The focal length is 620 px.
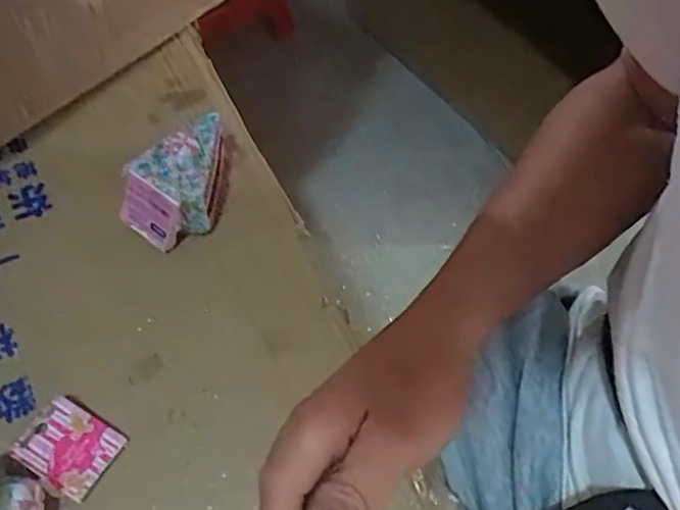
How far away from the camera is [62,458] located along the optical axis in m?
0.393

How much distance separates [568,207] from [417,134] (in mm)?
972

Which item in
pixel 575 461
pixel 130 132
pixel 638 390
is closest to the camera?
pixel 638 390

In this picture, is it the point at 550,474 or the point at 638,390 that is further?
the point at 550,474

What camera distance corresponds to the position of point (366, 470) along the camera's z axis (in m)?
0.277

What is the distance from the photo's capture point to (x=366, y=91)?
3.716 ft

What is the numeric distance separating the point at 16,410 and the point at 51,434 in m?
0.038

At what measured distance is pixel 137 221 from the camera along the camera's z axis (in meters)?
0.471

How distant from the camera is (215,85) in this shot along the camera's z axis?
59.9 cm

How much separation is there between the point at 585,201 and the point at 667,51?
9.1 cm

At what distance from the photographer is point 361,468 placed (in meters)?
0.277

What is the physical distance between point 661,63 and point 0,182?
1.559 feet

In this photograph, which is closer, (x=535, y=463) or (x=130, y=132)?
(x=535, y=463)

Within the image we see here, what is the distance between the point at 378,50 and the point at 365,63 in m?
0.040

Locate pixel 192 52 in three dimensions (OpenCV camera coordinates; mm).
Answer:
(-140, -192, 591)

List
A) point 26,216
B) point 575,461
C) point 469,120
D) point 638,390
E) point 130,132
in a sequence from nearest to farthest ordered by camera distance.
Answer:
1. point 638,390
2. point 575,461
3. point 26,216
4. point 130,132
5. point 469,120

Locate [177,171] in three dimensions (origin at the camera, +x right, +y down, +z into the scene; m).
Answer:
(-0.117, -0.060, 0.448)

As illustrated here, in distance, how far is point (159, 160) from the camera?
1.476 feet

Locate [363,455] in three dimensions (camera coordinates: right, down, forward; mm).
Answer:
(11, 89, 278)

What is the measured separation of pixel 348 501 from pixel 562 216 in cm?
20.5

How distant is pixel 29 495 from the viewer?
364mm

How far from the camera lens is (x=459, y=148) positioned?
4.717ft
